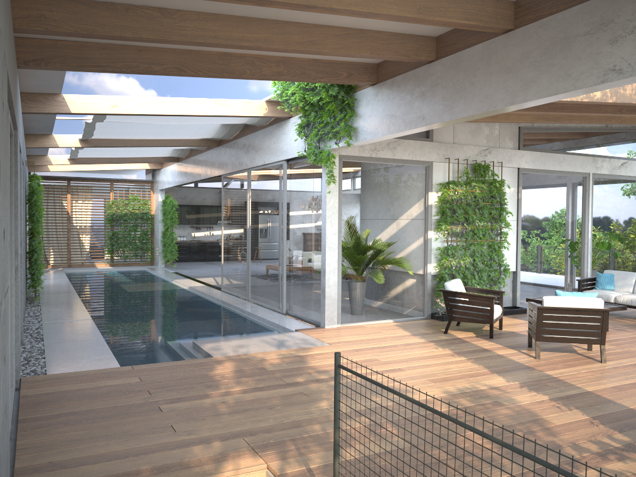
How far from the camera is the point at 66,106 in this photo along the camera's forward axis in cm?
794

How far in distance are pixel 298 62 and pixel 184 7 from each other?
2075 millimetres

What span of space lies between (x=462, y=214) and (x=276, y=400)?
5593 mm

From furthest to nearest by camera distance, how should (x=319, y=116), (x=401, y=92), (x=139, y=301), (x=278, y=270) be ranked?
(x=139, y=301), (x=278, y=270), (x=319, y=116), (x=401, y=92)

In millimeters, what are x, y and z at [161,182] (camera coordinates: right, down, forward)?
(-5434, -1923, 19265)

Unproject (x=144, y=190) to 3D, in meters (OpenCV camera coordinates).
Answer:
(-6.88, -1.91, 22.11)

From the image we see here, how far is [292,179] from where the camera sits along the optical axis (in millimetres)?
9741

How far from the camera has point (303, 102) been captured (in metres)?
8.11

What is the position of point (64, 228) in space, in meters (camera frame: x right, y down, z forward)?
(-8.92, -0.36, 19.56)

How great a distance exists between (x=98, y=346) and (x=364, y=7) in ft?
17.5

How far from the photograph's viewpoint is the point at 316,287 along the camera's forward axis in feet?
29.4

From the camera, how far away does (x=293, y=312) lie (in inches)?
384

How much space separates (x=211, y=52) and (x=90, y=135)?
5.89m

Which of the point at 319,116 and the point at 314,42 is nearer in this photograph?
the point at 314,42

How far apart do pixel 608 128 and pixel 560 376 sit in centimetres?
737

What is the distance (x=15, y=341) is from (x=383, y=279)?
17.7ft

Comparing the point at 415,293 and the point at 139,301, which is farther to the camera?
the point at 139,301

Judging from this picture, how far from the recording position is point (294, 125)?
8.80m

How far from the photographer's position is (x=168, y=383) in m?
5.53

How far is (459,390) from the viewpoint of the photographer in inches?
212

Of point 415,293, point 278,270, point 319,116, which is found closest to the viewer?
point 319,116

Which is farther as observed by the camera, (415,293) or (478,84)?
(415,293)

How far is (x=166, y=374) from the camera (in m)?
5.85
